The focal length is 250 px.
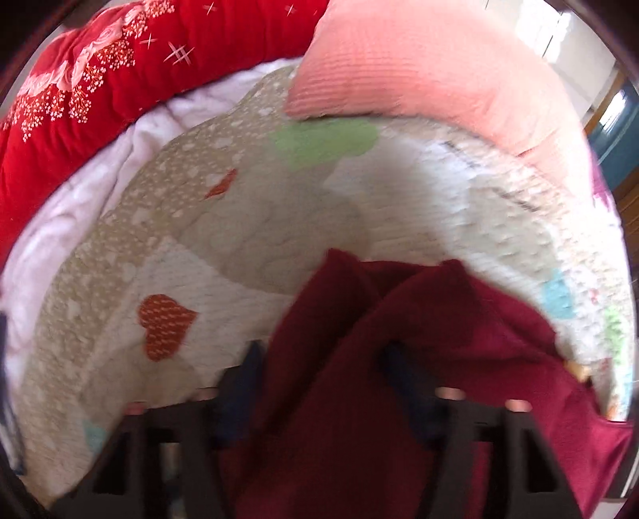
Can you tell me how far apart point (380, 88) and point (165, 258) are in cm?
20.7

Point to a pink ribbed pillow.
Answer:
(419, 60)

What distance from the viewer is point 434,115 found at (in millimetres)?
177

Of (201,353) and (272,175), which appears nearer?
(201,353)

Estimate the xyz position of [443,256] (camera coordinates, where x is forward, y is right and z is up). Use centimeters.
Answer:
(14.7, 8.1, 1.8)

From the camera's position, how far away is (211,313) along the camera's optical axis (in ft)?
0.43

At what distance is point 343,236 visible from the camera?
0.15m

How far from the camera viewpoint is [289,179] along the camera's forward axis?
0.16 meters

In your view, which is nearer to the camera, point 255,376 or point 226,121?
point 255,376

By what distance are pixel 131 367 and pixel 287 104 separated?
0.756 feet

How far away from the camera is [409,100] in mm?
157

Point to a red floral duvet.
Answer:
[100, 72]

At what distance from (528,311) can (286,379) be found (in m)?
0.16

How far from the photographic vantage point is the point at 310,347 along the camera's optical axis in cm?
10.4

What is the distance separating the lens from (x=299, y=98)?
160mm

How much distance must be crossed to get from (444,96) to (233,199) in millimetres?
197

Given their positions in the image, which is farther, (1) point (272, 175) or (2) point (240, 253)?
(1) point (272, 175)

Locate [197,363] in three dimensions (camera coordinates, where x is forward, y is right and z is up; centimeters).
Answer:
(12.1, -7.0, -4.5)

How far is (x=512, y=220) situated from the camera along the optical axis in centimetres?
16.0
